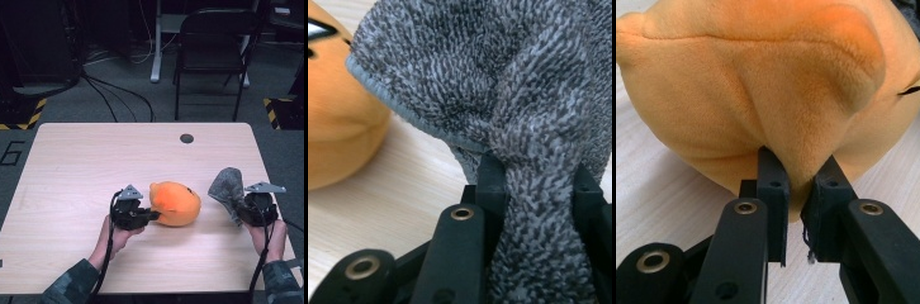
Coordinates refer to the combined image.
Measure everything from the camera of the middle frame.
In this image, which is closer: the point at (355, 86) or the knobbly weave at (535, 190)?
The knobbly weave at (535, 190).

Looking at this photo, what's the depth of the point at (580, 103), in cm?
~7.2 cm.

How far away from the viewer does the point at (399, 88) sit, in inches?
~3.5 in.

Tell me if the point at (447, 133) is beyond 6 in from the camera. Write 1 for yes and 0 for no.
0

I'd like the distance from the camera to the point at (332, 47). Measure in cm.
~14.9 cm.

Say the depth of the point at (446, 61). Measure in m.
~0.087 m.

